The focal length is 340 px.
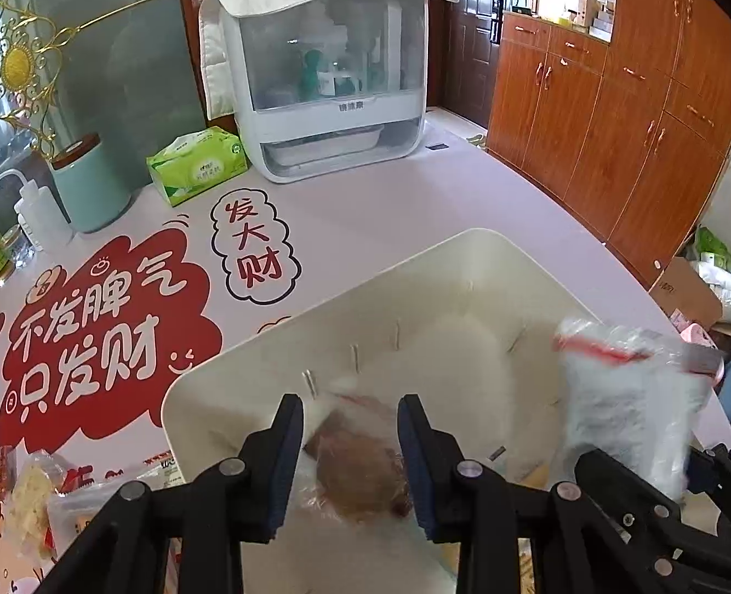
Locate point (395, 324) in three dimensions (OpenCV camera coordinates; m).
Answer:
(0.022, 0.020, 0.243)

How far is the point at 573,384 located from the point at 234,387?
177 millimetres

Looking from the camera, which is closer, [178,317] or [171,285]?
[178,317]

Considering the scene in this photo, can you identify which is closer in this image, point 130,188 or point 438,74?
point 130,188

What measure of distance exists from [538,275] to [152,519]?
0.24m

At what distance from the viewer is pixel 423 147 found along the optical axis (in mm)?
519

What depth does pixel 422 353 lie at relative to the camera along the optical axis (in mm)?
263

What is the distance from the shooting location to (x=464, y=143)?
0.54 m

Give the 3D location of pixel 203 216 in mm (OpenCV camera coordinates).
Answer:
(-210, -109, 396)

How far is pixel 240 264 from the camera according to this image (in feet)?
1.10

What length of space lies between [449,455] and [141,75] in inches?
24.70

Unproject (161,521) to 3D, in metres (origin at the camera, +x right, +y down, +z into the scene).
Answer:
(-0.049, 0.053, 0.056)

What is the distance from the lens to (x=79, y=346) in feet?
0.85

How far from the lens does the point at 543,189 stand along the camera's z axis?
1.72m

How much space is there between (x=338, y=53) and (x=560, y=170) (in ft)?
5.58

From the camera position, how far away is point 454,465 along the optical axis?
0.08 meters

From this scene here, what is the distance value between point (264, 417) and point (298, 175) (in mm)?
332

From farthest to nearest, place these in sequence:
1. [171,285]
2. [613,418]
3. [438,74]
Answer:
[438,74] > [171,285] > [613,418]

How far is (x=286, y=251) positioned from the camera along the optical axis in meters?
0.35

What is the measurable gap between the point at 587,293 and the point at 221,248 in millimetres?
411

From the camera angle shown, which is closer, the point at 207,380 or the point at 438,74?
the point at 207,380

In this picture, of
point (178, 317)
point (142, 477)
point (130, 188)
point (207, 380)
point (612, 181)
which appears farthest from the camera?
point (612, 181)

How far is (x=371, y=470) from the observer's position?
0.18m
